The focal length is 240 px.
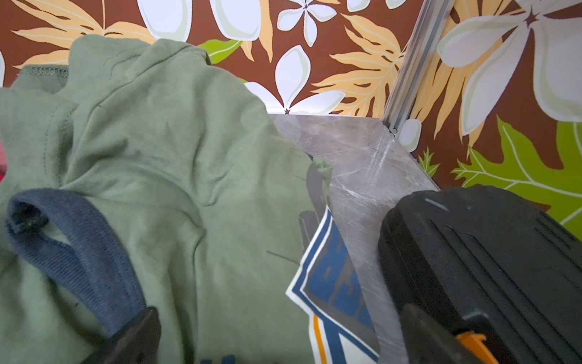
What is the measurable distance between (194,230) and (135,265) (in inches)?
1.56

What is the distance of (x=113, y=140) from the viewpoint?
123 mm

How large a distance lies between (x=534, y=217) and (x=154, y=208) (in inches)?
11.42

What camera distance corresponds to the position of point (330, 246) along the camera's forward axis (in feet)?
0.467

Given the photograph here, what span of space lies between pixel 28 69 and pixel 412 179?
0.419 meters

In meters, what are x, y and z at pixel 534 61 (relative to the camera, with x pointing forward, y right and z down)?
(0.286, 0.272, -0.127)

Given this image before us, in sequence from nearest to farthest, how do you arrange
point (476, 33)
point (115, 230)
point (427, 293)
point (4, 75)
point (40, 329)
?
point (40, 329), point (115, 230), point (427, 293), point (476, 33), point (4, 75)

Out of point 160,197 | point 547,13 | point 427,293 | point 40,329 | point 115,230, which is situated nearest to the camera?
point 40,329

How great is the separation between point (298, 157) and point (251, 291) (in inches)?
3.79

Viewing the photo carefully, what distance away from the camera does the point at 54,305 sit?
0.101 meters

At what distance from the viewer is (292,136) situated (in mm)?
401

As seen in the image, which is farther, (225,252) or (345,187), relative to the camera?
(345,187)

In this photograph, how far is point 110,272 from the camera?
11.1 cm

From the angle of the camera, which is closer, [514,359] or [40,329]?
[40,329]

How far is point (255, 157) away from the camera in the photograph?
0.156m

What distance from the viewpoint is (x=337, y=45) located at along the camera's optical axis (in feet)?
1.426

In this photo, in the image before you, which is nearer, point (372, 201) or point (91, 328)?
point (91, 328)

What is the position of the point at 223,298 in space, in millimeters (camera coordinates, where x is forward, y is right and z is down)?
(127, -36, 58)

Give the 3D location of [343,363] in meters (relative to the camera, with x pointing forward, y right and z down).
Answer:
(0.123, 0.026, 0.084)

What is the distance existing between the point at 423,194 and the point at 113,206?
0.230 meters

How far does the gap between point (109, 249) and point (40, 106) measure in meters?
0.077

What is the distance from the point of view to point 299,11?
0.395m

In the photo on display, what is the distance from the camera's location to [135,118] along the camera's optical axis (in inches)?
5.24
